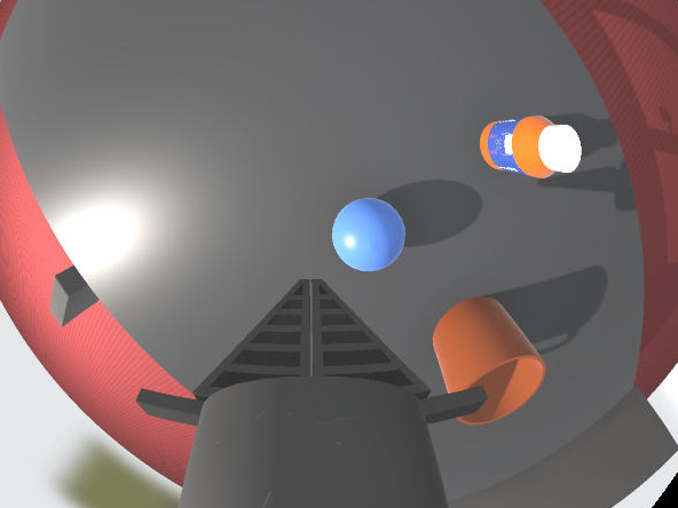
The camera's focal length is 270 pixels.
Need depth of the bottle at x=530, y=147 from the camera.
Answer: 13.6cm
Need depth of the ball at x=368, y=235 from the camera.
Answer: 18.1cm
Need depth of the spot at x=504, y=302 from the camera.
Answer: 25.9cm
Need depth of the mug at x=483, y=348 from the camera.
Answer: 19.4cm
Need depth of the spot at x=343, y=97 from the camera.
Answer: 19.6cm
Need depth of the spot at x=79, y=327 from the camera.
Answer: 129.6cm
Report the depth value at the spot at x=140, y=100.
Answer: 19.5cm
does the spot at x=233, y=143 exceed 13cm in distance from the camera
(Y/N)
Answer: Y
